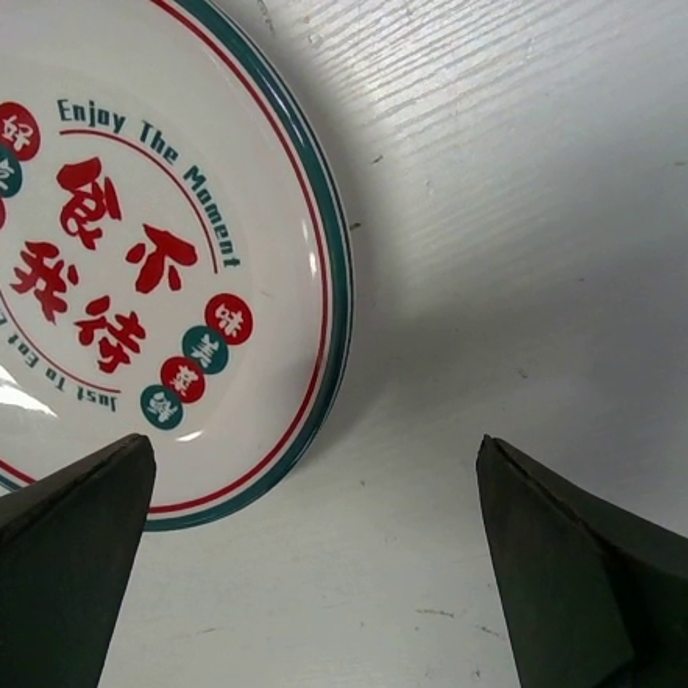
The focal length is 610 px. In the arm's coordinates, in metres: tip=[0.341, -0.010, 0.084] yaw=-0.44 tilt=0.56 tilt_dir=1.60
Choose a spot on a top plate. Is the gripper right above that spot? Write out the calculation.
Top plate: at (95, 253)
Going straight down, the gripper lands at: (379, 355)
Offset right in the picture: about -0.104 m
Offset up in the picture: about 0.031 m
Picture right, in the arm's axes = (cos(yaw), sin(yaw)) = (cos(-0.44), sin(-0.44)) = (0.905, -0.426)
Picture up, in the arm's axes = (-sin(yaw), cos(yaw)) = (0.426, 0.905)
Move = offset right * picture right + offset up * picture up = -0.104 * (0.905, -0.426) + 0.031 * (0.426, 0.905) = (-0.081, 0.072) m
Goal = tip + move = (0.341, -0.010) + (-0.081, 0.072) = (0.260, 0.062) m
Length of the move = sqrt((-0.081)^2 + 0.072^2) = 0.108 m
Lined up (within 0.02 m)? 0.108 >= 0.02, so no
